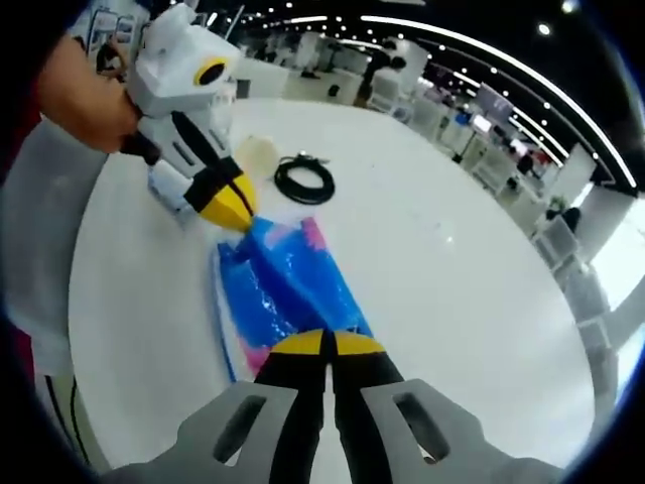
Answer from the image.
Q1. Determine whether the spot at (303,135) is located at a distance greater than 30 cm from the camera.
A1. yep

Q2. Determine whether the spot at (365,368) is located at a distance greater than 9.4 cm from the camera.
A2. nope

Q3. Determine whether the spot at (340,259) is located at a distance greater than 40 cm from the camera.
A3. nope

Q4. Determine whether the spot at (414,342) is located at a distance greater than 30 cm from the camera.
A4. nope

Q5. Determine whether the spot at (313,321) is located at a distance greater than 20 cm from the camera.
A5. nope

